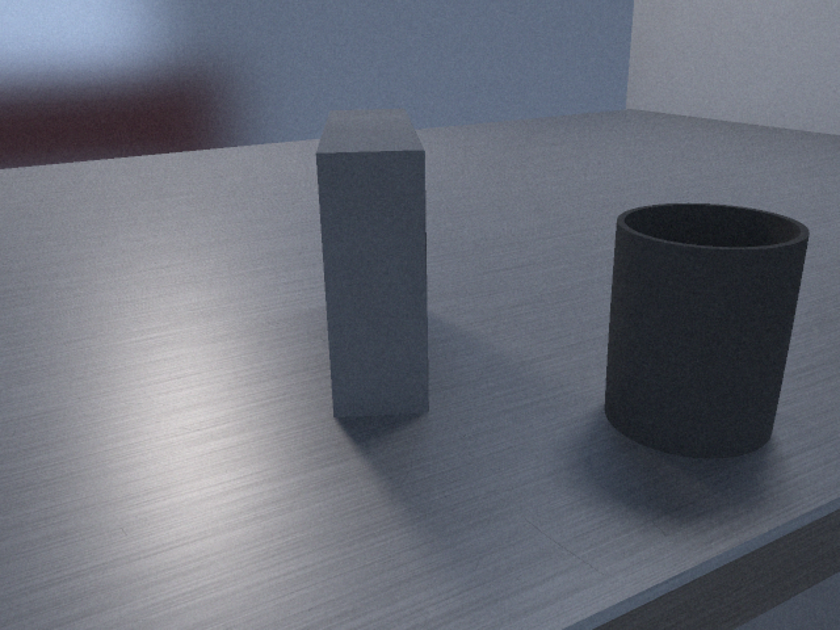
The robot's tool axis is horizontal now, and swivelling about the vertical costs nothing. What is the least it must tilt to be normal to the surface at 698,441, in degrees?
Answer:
1°.
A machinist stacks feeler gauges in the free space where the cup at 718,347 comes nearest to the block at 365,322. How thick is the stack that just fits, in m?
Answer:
0.062 metres.
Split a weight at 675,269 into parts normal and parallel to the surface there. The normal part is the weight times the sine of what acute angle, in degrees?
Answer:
0°.
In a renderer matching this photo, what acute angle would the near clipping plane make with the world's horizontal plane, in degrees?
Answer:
69°.
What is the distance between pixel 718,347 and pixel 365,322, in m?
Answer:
0.113 metres.
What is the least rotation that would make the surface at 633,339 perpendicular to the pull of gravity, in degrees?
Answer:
89°.
